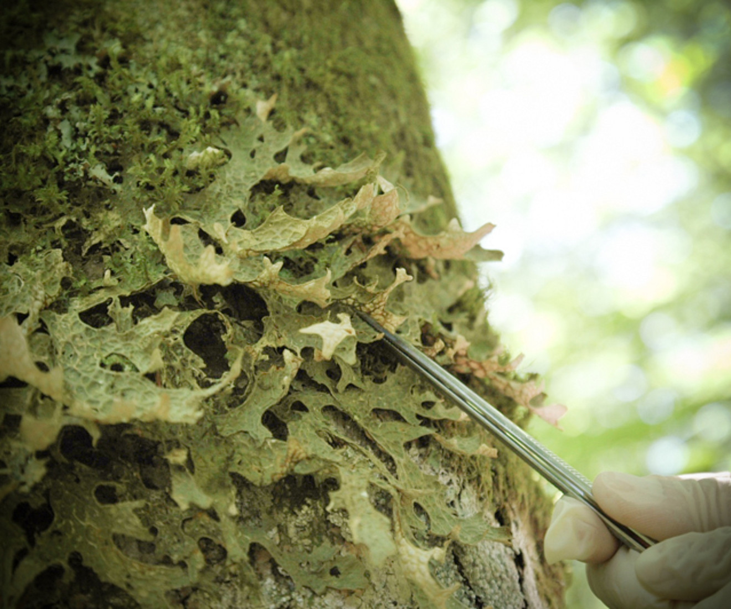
- Checking: how far is the spot at x=365, y=78 from my camera right now in inches? Just the number.
= 8.5
- Tell me how far into the scene the metal tweezers sits, measured from the camera. Measure in inches. Just the number.
= 6.1
- What's the distance to the spot at x=134, y=273 from the camera position in inches? Just the number.
= 5.6
- Which one is less deep in the scene, the spot at x=357, y=308 or the spot at x=306, y=52?
= spot at x=357, y=308
